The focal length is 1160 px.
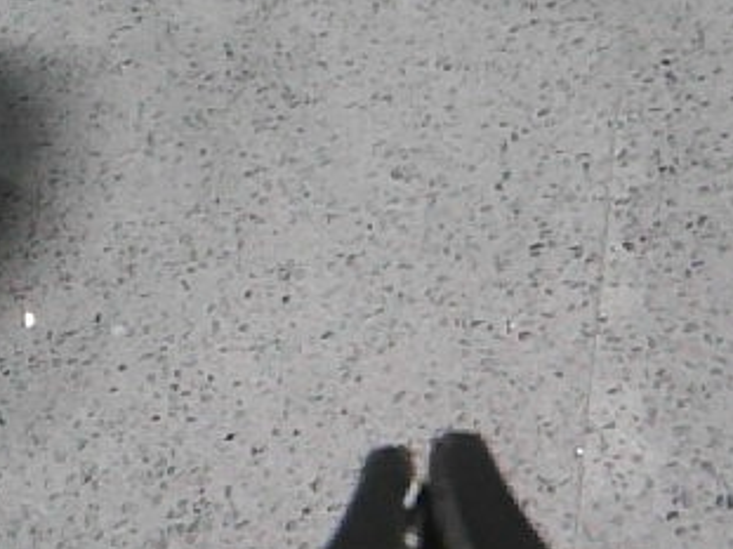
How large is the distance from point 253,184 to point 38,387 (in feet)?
0.245

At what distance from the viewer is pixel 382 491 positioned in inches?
3.98

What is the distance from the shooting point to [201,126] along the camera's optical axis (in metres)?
0.332

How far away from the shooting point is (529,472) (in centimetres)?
24.4

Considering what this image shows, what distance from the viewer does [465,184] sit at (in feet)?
0.963

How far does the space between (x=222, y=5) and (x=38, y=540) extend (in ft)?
0.569

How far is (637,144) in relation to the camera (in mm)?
287

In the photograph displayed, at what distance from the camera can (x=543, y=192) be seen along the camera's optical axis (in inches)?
11.24

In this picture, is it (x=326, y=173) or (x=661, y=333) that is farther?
(x=326, y=173)

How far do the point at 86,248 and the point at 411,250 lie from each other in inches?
3.57

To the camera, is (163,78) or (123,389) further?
(163,78)

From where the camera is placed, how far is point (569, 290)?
0.267 metres

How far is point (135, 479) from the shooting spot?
0.269 metres

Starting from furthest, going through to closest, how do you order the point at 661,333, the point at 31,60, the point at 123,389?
1. the point at 31,60
2. the point at 123,389
3. the point at 661,333

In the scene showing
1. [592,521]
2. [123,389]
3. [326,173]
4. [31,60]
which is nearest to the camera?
[592,521]

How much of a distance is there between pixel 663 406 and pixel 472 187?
0.255 feet

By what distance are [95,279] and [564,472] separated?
0.445 feet

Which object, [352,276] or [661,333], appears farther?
[352,276]

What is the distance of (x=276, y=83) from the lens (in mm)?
334

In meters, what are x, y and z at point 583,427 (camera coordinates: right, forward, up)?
(0.046, 0.247, -0.032)

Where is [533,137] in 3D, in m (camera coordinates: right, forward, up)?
(0.043, 0.297, 0.035)

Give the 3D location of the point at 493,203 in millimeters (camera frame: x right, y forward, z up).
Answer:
(32, 288, 18)

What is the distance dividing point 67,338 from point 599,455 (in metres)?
0.138
